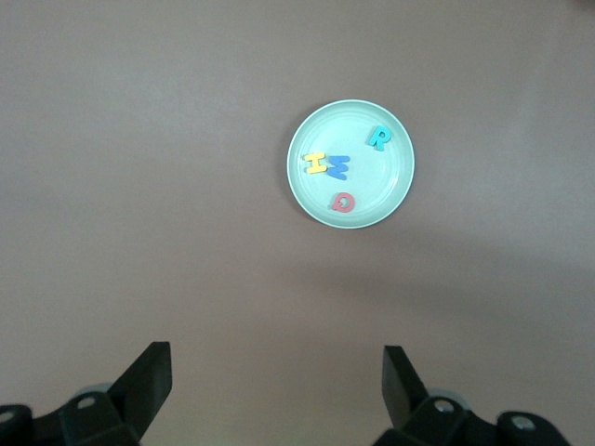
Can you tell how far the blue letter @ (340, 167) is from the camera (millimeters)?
Depth: 582 millimeters.

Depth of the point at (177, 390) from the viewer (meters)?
The point at (177, 390) sits about 0.657 meters away.

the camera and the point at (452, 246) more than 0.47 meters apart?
Yep

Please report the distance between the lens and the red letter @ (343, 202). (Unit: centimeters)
I'd estimate 59.3 centimeters.

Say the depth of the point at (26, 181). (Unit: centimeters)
It's about 58.9 centimeters away.

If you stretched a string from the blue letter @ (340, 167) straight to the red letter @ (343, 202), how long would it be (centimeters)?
Roughly 5.6 centimeters in a straight line.

